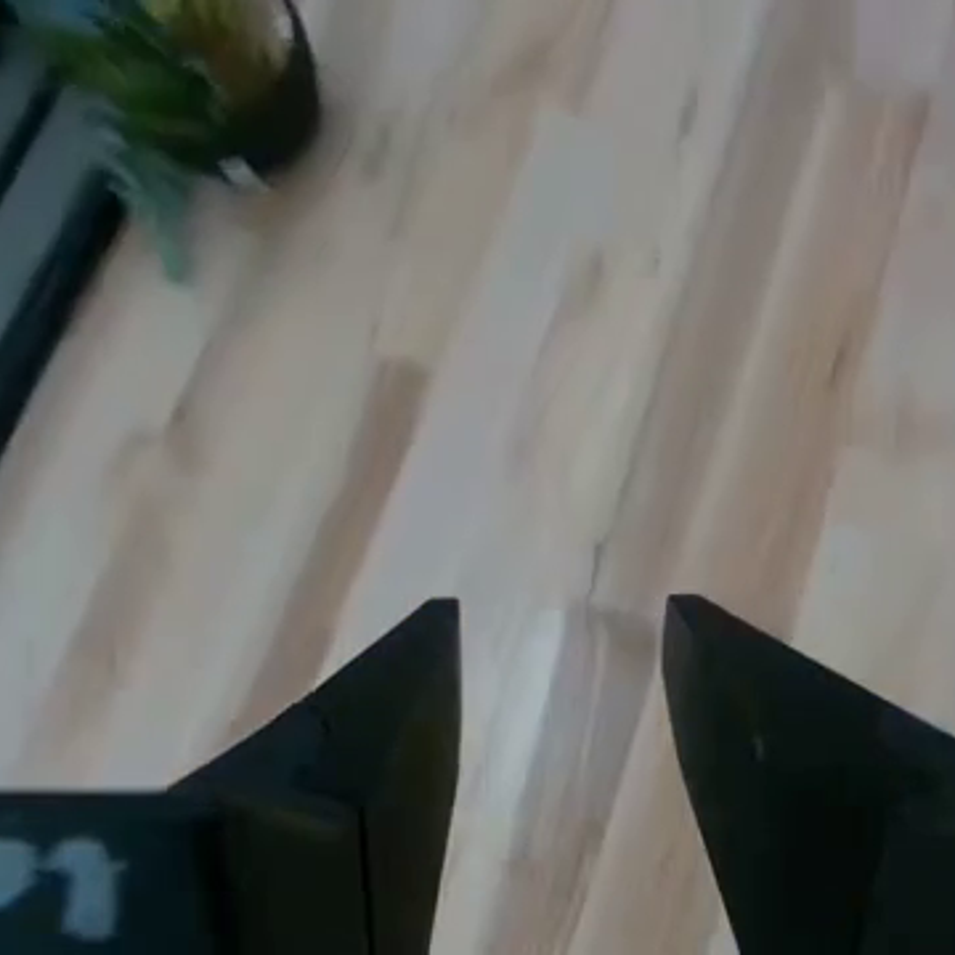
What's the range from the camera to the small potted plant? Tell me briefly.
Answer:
15.0 inches or so.
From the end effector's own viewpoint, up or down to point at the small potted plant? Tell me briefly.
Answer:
Up, in the camera frame.
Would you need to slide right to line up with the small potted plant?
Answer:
No.
